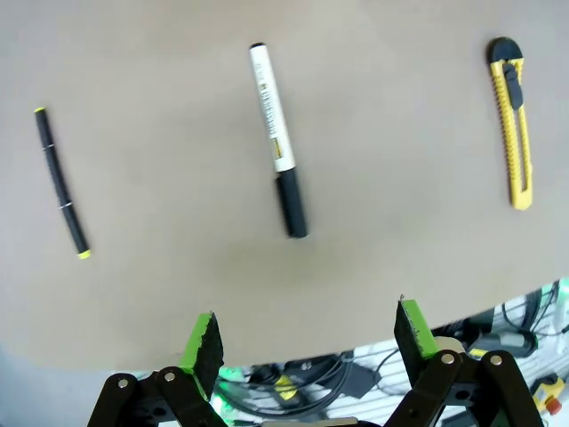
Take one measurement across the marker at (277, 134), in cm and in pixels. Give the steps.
Actual span ≈ 13.9 cm
Opposite edges: (259, 42), (298, 238)
Apparent span = sqrt((298 - 259)^2 + (238 - 42)^2) = 200 px
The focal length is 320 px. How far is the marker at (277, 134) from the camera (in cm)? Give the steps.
Distance = focal length * actual span / apparent span = 320 * 13.9 / 200 = 22.2 cm
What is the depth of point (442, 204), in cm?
23.4
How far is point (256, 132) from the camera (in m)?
0.217
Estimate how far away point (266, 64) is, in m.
0.199
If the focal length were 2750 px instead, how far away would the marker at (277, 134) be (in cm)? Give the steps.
Distance = focal length * actual span / apparent span = 2750 * 13.9 / 200 = 191.1 cm
